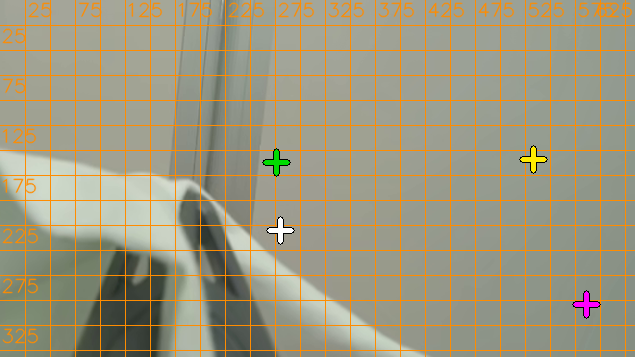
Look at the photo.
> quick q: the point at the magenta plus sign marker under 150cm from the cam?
Yep.
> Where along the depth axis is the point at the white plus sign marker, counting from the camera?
Approx. 46.5cm.
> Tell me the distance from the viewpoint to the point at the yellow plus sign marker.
Approx. 61.3cm.
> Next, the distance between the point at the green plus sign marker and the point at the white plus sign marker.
Approx. 5.7cm.
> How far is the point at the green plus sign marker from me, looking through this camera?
Approx. 45.9cm.
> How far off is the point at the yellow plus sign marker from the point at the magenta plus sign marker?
Approx. 18.0cm.
